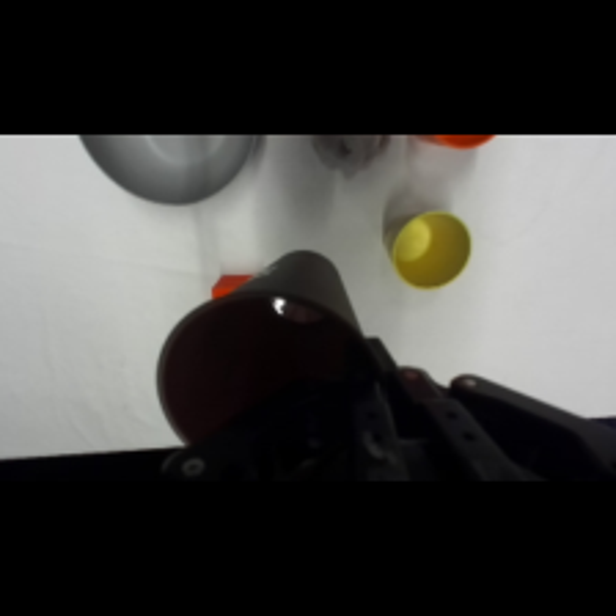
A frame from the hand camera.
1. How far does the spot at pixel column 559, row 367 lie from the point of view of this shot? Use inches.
That's 18.8 in.
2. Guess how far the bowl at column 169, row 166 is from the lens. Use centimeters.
The camera is 37.4 cm from the bowl at column 169, row 166.
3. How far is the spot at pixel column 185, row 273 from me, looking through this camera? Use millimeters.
That's 425 mm.
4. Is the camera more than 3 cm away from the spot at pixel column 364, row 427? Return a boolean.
True
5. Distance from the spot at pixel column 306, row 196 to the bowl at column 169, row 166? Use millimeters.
About 158 mm, straight-line.
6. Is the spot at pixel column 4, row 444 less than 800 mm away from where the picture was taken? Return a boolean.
True
